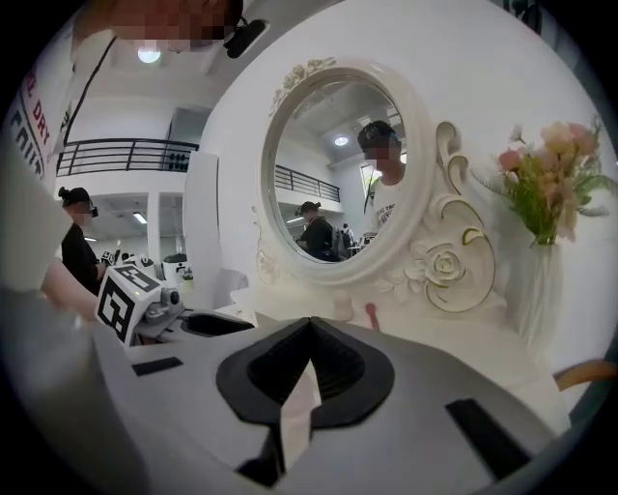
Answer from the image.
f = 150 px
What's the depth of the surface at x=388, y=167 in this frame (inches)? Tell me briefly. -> Depth: 9.9 inches.
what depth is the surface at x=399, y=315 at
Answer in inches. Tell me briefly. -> Around 9.3 inches.
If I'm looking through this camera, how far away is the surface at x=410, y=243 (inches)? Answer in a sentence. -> It's about 8.6 inches away.
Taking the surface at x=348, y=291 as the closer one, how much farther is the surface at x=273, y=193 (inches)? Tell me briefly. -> Estimated 7.9 inches.
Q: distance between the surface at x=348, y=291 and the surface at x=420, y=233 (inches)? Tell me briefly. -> Roughly 7.3 inches in a straight line.
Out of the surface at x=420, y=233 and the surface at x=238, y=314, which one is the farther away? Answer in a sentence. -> The surface at x=238, y=314 is more distant.
